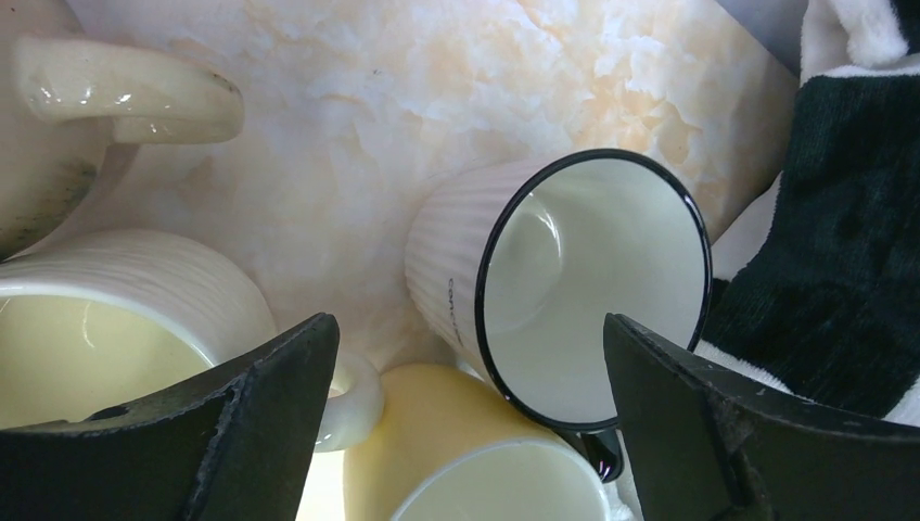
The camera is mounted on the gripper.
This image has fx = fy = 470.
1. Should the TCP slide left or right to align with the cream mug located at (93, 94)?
left
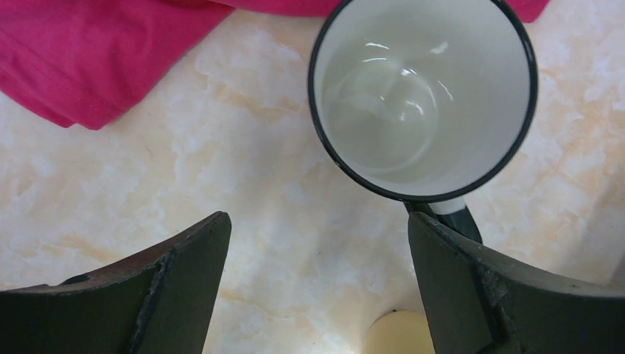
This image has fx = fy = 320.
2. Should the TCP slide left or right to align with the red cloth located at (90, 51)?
left
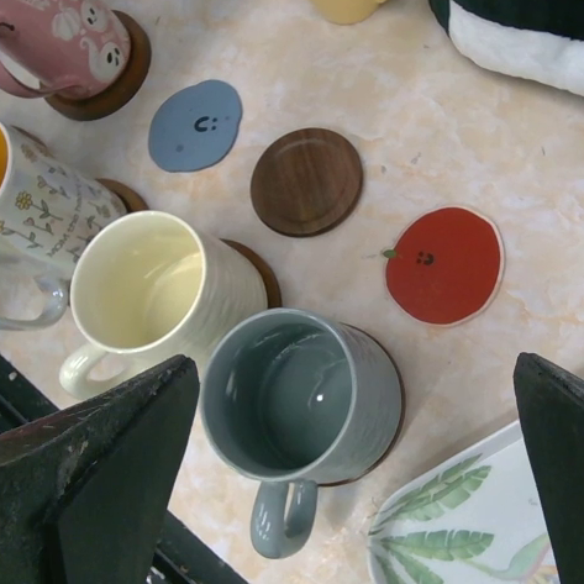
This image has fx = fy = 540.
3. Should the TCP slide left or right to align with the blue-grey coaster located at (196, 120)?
left
